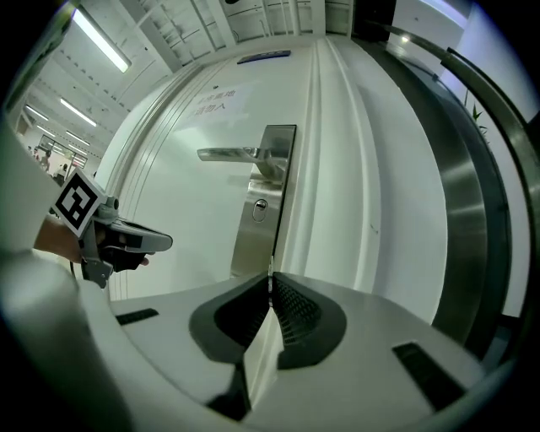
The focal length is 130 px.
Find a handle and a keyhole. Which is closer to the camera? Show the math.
Handle: at (232, 154), depth ≈ 18.8 cm
Keyhole: at (260, 207), depth ≈ 22.3 cm
Comparison: 18.8 < 22.3
Closer to the camera: handle
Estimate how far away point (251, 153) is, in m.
0.180
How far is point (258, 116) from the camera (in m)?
0.290
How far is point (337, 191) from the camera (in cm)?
16.7
